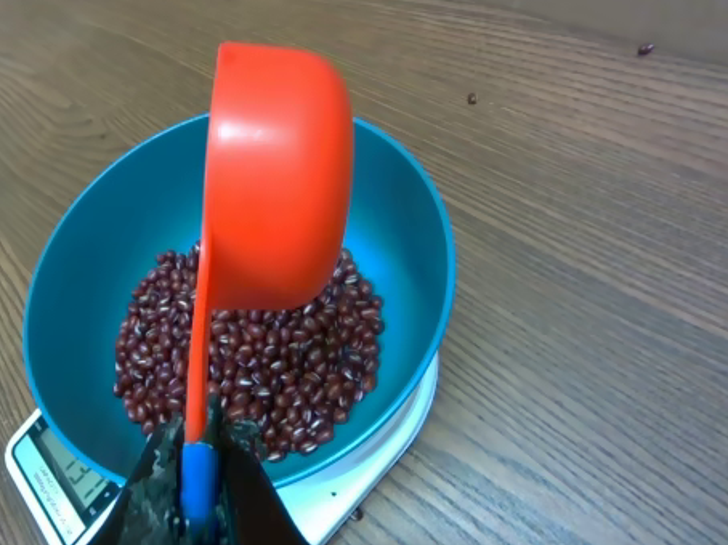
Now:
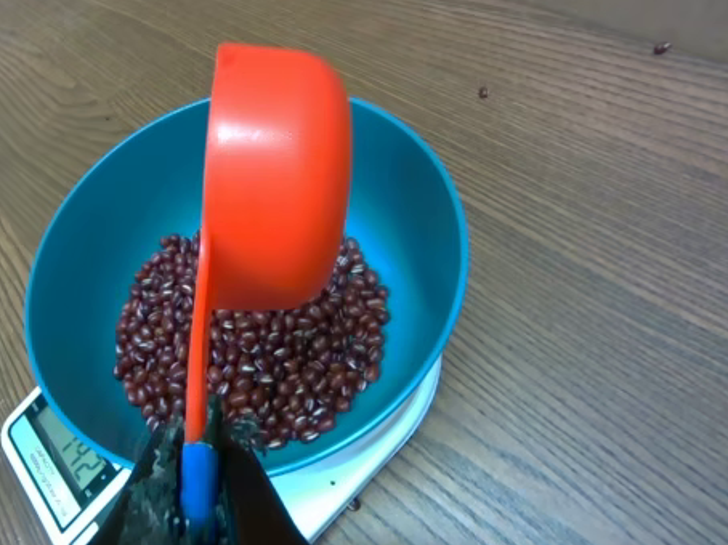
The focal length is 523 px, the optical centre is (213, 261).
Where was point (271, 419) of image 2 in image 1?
[270, 432]
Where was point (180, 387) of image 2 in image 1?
[179, 402]
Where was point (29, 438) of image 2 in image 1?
[33, 458]
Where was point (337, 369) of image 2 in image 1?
[334, 380]
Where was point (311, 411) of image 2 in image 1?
[309, 422]
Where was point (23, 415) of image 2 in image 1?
[26, 435]
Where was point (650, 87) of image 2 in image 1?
[635, 88]
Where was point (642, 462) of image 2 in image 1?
[641, 463]
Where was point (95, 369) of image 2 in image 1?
[95, 388]
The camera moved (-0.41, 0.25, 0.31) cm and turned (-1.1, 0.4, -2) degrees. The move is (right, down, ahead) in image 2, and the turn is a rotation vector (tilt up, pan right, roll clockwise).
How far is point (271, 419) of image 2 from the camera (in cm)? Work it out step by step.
Match in image 1: (270, 432)
Lens distortion: small
Corrected for the turn = (270, 432) rotated by (1.1, -0.4, 2) degrees = (260, 423)
Parallax in x = 260 - 271 = -11 px
Pixels from centre = 260 - 213 = 47 px
Depth = (focal length × move right - pixels from centre × move ahead) / parallax = (523 × (-0.41) - 47 × 0.31) / (-11) = (-214.43 - 14.57) / (-11) = -229 / (-11) = 20.8 cm
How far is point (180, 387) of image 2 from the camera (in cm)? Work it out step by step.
Match in image 1: (179, 402)
Lens distortion: small
Corrected for the turn = (179, 402) rotated by (1.1, -0.4, 2) degrees = (171, 390)
Parallax in x = 171 - 180 = -9 px, too small to triangulate
Depth ≈ 21.9 cm
